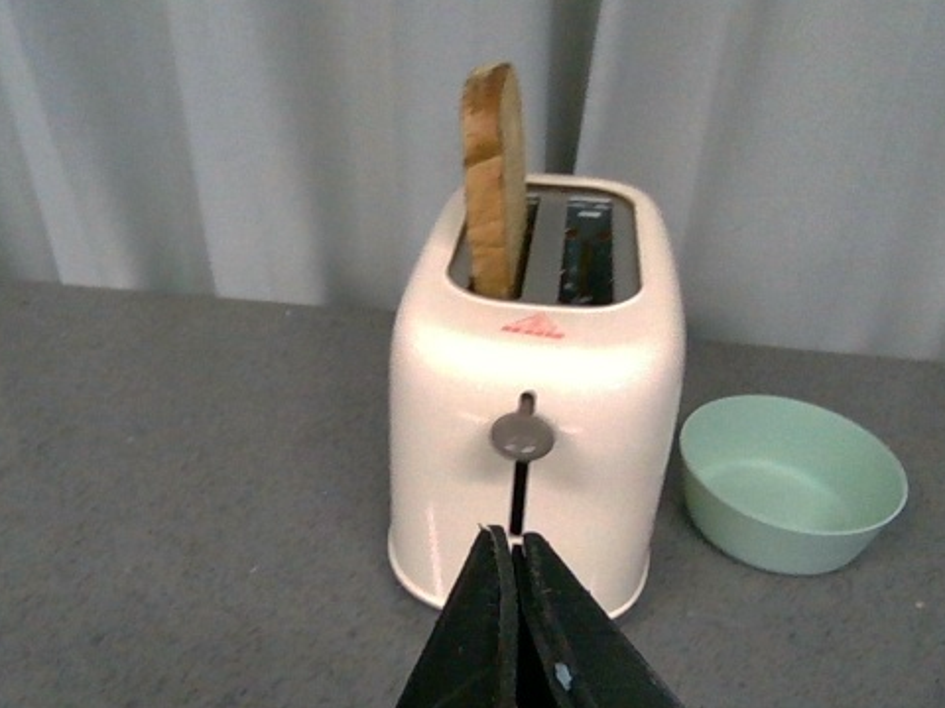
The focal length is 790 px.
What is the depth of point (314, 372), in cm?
59.6
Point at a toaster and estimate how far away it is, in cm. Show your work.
Position in the image: (538, 400)
Edge pixels: (391, 385), (678, 401)
Apparent size = √((678 − 391)² + (401 − 385)²) = 287 px
Real size ≈ 11.8 cm
Distance from the camera = focal length × real size / apparent size = 790 × 11.8 / 287 = 32.5 cm
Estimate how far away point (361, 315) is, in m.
0.676
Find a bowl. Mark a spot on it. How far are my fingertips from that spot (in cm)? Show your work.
Where the fingertips would meet: at (503, 558), depth ≈ 10.2 cm
Bowl: at (792, 488), depth ≈ 48.4 cm
Forward = object depth − fingertip depth = 48.4 − 10.2 = 38.2 cm
Right of the fingertips ≈ 21.3 cm
Down from the fingertips ≈ 3.8 cm
Distance = √(forward² + right² + down²) = √(38.2² + 21.3² + 3.8²) = 43.9 cm
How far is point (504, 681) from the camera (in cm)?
7.2
